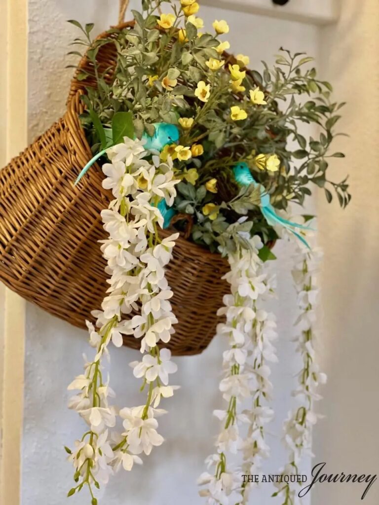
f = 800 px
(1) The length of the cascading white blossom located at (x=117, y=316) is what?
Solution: About 14 in.
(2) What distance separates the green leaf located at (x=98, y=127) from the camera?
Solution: About 32 in.
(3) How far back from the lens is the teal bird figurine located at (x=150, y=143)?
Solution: About 32 in.
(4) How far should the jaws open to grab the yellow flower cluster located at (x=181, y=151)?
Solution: About 2 in.
